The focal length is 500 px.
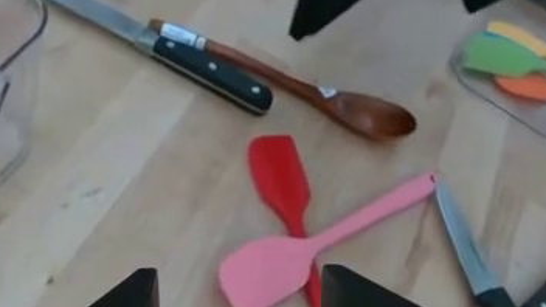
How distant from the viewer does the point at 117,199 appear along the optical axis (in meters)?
0.306

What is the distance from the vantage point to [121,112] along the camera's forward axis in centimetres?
34.4

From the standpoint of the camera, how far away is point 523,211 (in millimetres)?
425

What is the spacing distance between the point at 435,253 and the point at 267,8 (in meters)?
0.248

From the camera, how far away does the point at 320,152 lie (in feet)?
1.266

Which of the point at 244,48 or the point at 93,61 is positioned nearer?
the point at 93,61

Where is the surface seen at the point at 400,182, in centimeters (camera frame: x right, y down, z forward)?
(9.4, 2.2, 39.8)

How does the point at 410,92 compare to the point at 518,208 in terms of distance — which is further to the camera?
the point at 410,92

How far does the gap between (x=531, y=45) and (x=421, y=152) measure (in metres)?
0.205

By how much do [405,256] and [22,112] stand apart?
0.278m

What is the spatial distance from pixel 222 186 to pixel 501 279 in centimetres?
20.9

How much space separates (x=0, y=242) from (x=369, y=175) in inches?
10.27

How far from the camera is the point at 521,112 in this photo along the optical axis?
0.493 meters

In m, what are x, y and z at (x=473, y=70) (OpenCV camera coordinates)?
(0.181, -0.075, 0.507)

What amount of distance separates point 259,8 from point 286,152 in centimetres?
15.4

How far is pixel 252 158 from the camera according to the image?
1.177ft

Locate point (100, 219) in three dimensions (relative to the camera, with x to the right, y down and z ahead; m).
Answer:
(-0.106, 0.040, 0.294)

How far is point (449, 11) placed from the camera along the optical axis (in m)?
0.551

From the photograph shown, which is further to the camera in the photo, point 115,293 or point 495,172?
point 495,172

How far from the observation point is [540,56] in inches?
21.09

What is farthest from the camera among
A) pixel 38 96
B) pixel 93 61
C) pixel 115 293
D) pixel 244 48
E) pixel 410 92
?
pixel 410 92

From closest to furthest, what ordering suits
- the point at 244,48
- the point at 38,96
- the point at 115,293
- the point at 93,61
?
the point at 115,293
the point at 38,96
the point at 93,61
the point at 244,48

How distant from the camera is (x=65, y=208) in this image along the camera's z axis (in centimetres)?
28.9
